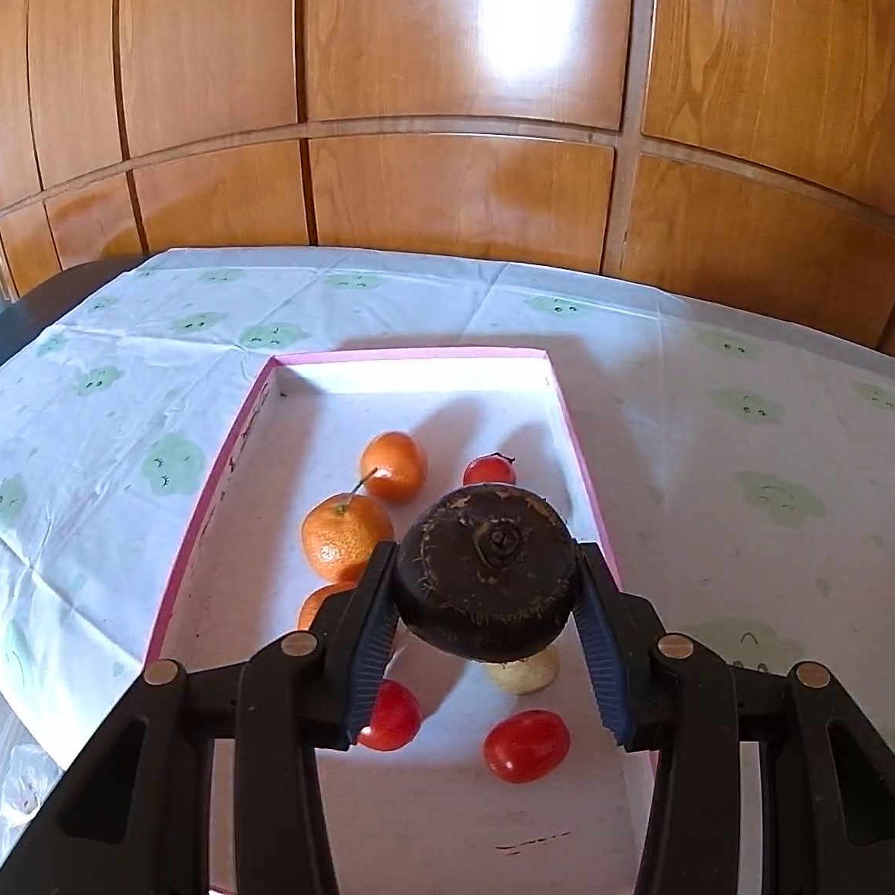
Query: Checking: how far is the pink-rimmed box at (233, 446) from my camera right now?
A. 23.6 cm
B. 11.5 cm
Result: A. 23.6 cm
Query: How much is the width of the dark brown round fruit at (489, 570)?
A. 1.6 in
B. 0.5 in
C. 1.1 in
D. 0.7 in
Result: A. 1.6 in
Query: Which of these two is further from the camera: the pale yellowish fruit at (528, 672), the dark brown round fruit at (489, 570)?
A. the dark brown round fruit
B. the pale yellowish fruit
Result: B. the pale yellowish fruit
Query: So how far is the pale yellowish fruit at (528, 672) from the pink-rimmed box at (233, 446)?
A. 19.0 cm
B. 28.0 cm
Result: A. 19.0 cm
